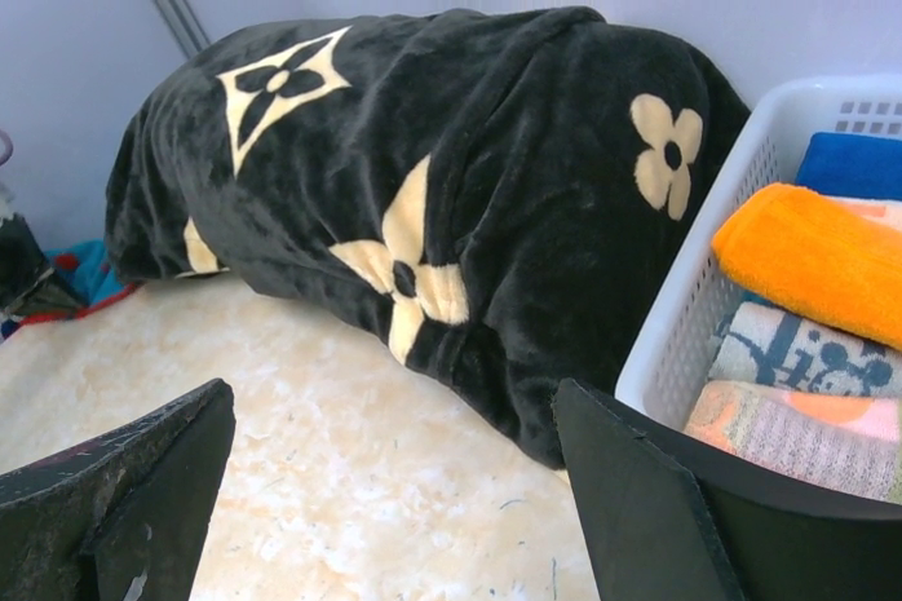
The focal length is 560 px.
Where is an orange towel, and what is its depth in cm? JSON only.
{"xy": [853, 274], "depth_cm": 29.0}
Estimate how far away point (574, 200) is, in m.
0.34
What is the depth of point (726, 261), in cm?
33.2
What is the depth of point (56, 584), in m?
0.07
